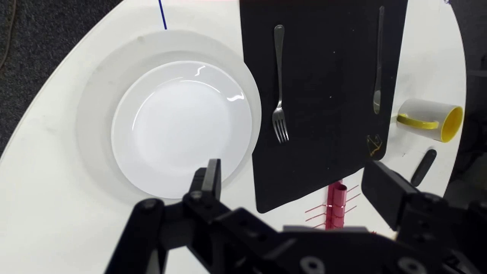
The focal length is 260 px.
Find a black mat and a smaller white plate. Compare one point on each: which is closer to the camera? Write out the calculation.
Black mat: pixel (327, 76), depth ~ 46.5 cm
Smaller white plate: pixel (181, 125), depth ~ 35.6 cm
Compare the depths: 35.6 < 46.5
Answer: smaller white plate
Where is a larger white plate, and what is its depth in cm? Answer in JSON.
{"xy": [93, 114], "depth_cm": 29.2}
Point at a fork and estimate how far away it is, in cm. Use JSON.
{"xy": [279, 76], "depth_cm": 41.0}
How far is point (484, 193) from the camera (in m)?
2.618
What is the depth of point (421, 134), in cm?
58.6
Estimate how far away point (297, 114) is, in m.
0.457
